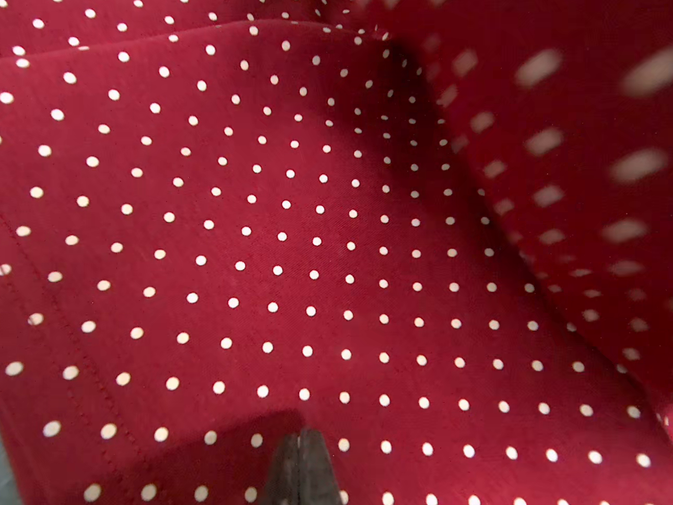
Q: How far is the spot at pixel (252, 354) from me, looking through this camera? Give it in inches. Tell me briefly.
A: 3.9 inches, roughly.
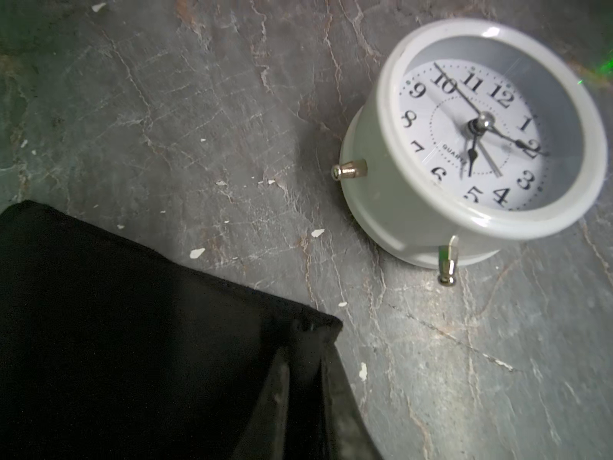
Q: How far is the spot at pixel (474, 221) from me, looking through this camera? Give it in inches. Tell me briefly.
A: 3.1 inches, roughly.
